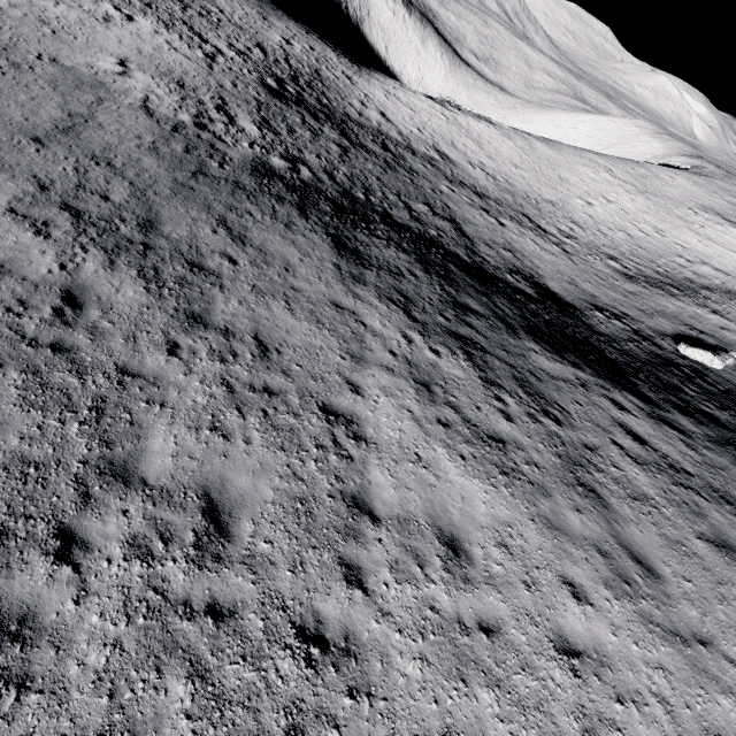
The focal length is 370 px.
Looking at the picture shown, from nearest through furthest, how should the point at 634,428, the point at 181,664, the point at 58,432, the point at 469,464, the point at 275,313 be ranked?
the point at 181,664
the point at 58,432
the point at 469,464
the point at 275,313
the point at 634,428

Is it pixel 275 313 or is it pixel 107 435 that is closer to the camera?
pixel 107 435

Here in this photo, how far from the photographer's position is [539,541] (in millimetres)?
7227

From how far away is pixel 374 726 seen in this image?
4.80 metres

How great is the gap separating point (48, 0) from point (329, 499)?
2986 centimetres

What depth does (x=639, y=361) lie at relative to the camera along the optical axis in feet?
48.1

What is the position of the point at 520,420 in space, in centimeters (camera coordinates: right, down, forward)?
(405, 139, 979)

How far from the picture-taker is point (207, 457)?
6.66 metres

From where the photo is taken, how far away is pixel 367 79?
36.0 meters

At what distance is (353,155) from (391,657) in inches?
969

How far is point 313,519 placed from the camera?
6445mm

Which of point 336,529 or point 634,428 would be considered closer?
point 336,529

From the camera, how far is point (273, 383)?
27.2ft

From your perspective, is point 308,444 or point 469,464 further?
point 469,464

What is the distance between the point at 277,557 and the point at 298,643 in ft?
3.91

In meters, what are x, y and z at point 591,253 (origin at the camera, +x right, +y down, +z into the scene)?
(15.78, -8.07, 25.97)

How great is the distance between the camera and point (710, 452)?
10781mm

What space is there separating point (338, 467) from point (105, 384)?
4731mm

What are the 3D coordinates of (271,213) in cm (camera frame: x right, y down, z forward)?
(-362, -584, 1388)

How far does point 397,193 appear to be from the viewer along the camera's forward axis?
21.1 meters

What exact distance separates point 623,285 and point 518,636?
76.5 feet

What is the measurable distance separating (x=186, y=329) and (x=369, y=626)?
7104mm

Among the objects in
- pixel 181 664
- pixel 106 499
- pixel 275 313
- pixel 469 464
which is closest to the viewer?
pixel 181 664
